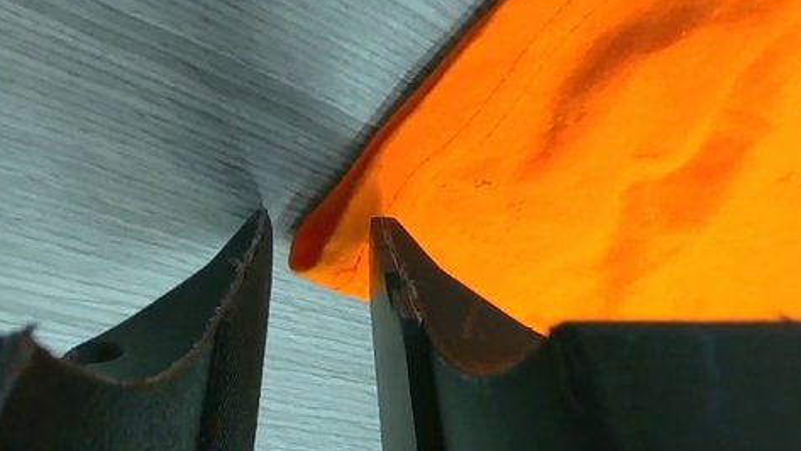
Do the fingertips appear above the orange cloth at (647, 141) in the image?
no
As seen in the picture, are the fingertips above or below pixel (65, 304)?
above
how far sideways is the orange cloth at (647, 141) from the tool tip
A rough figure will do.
right 8 centimeters
